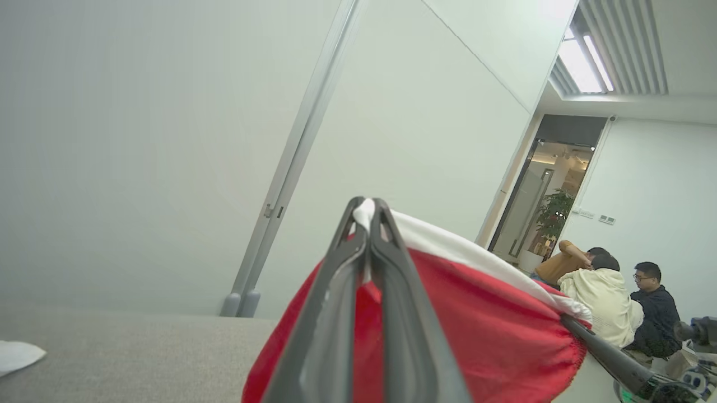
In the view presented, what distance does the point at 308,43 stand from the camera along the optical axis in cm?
65.0

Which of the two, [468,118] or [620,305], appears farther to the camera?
[620,305]

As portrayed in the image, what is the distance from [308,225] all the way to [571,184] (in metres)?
4.112

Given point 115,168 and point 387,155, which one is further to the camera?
point 387,155

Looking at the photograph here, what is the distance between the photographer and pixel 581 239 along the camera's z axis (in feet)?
10.134

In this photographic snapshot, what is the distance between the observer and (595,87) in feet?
9.625

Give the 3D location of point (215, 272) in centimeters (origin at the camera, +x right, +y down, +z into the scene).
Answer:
(-35.4, 20.0, 68.8)

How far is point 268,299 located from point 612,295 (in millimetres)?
2312

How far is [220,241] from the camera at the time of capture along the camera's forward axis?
0.672 meters

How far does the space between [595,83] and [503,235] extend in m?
2.234

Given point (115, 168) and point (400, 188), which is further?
point (400, 188)

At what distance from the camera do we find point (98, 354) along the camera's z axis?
26.3 cm

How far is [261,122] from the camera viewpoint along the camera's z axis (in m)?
0.646

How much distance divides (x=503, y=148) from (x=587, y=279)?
156.2cm

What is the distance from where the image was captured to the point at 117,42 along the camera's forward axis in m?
0.480

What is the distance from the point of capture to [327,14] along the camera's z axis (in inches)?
25.80

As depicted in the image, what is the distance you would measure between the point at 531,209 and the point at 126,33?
15.183 ft

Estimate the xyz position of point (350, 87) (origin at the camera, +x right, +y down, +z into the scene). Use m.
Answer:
(-0.017, -0.285, 0.740)

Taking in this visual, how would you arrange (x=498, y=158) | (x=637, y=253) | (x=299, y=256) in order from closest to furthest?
(x=299, y=256), (x=498, y=158), (x=637, y=253)

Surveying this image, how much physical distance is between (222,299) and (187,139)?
416mm

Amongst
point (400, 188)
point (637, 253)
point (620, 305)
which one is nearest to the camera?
point (400, 188)

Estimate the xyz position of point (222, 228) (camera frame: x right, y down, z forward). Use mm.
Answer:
(-326, 85, 667)

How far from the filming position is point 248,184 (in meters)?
0.671
